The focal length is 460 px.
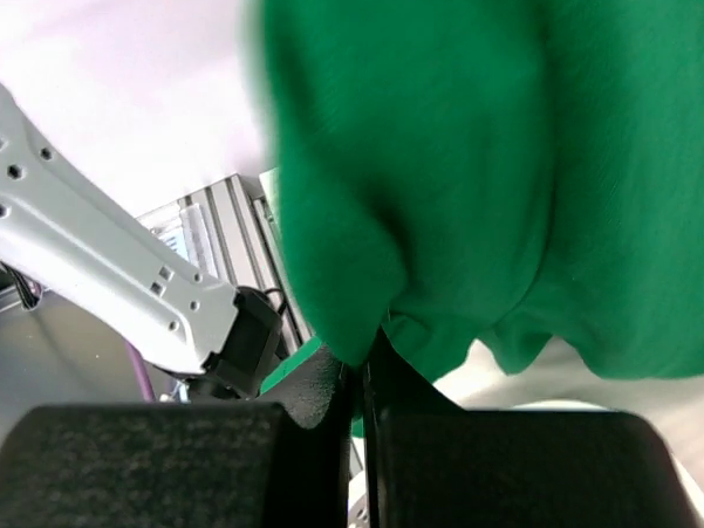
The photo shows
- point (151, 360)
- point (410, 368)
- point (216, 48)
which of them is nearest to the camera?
point (410, 368)

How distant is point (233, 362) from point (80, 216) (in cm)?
14.2

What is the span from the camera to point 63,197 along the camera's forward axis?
0.225m

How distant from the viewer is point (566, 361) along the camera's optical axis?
401mm

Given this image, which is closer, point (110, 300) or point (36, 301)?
point (110, 300)

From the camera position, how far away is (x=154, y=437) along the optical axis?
3.3 cm

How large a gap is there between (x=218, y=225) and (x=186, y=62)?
193 mm

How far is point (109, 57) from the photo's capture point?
1.561 feet

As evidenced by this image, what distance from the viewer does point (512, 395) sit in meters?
0.395

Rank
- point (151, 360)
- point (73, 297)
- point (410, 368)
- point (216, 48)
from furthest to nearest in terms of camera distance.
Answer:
1. point (216, 48)
2. point (151, 360)
3. point (73, 297)
4. point (410, 368)

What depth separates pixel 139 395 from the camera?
0.475 metres

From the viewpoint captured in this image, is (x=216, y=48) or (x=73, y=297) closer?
(x=73, y=297)

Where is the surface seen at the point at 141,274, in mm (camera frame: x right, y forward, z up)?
(-120, 262, -6)

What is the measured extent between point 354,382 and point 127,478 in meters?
0.062

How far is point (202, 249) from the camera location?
575 mm

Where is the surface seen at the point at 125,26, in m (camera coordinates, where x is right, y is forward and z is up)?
(-0.225, 0.460, 0.237)

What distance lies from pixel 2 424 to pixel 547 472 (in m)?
0.615

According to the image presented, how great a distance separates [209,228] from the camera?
594 millimetres

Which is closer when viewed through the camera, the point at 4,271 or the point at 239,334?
the point at 239,334

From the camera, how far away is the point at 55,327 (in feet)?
1.799

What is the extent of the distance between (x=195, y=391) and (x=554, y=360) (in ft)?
0.999

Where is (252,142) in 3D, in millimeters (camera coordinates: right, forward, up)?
(-132, 612, 162)

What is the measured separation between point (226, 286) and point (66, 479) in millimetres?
299
